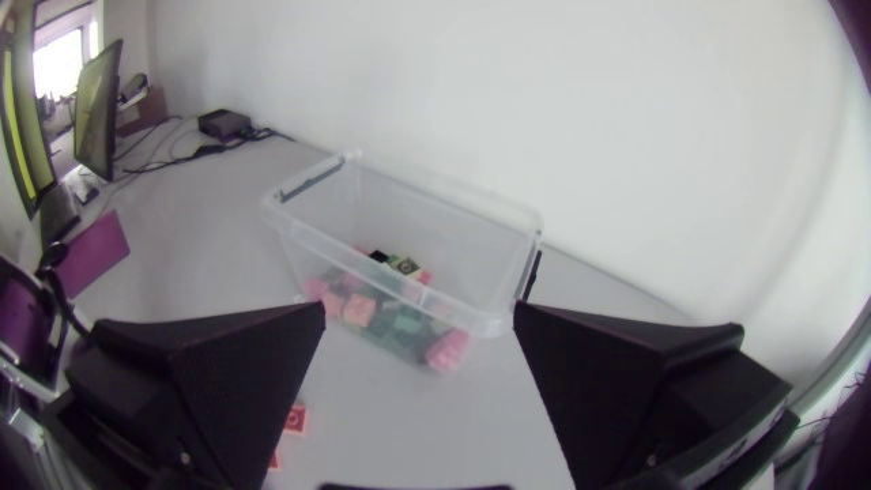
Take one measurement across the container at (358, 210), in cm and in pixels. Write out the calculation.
Physical size: about 22.8 cm
Edge pixels: (362, 336), (420, 168)
Size in pixels = sqrt((420 - 362)^2 + (336 - 168)^2) = 178 px
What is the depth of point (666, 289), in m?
0.496
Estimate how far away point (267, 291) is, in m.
0.419
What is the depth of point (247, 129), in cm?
85.3
